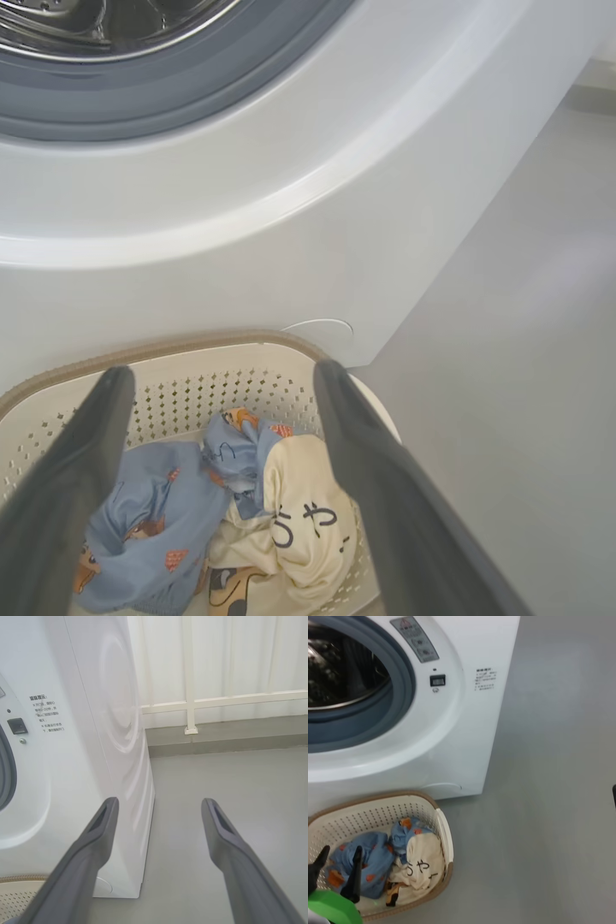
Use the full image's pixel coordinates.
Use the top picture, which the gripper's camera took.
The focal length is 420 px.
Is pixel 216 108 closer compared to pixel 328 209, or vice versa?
pixel 216 108

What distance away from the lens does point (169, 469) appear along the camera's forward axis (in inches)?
12.95

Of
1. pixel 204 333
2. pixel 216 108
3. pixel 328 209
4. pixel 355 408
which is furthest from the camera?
pixel 204 333

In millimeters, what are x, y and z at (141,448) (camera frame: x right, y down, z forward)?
(-152, 130, 365)

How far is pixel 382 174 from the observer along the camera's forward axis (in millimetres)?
289

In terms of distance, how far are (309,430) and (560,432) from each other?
1.214 ft

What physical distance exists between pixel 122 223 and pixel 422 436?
16.23 inches

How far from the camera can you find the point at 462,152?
0.979 ft

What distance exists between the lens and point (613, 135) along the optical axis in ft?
4.367

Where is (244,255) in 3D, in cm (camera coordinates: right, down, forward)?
(-4.6, -3.8, 30.2)

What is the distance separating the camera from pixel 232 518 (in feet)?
1.110

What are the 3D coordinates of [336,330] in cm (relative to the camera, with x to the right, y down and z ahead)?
(2.7, 2.3, 43.1)

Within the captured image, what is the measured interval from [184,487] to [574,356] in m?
0.611

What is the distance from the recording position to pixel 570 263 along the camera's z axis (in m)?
0.836

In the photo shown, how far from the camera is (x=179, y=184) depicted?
0.262m

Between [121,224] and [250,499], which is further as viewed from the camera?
[250,499]

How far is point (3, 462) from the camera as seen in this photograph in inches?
10.52

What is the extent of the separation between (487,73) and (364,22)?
0.078 metres

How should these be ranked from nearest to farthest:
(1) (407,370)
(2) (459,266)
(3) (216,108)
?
(3) (216,108)
(1) (407,370)
(2) (459,266)

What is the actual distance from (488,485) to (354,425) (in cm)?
48.9

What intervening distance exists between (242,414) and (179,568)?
0.136 metres

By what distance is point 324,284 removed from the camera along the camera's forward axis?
0.364 metres

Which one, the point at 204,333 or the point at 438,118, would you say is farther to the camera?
the point at 204,333
